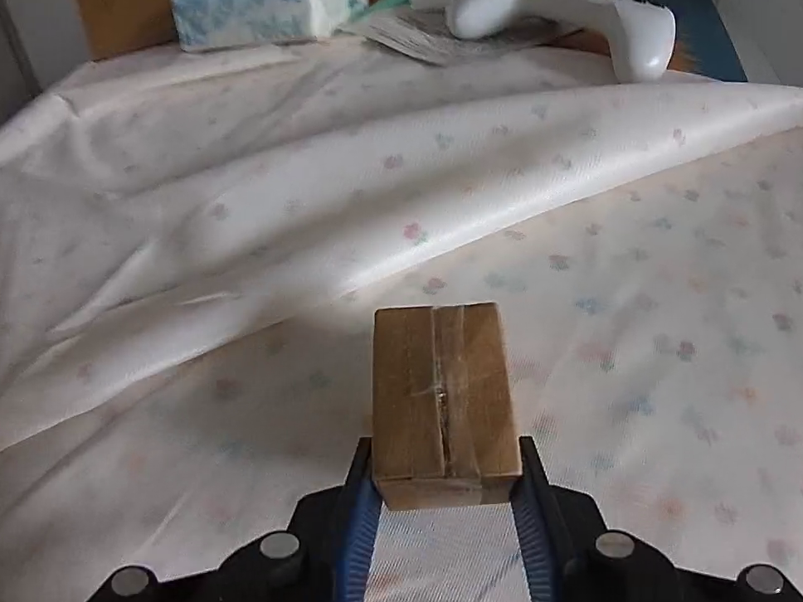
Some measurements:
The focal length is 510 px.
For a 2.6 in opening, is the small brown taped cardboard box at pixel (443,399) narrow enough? Yes
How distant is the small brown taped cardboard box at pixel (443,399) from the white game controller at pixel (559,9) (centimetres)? 27.9
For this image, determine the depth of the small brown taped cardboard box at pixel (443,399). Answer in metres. 0.117
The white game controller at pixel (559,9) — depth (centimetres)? 27.6
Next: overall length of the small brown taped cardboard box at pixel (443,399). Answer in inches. 2.0
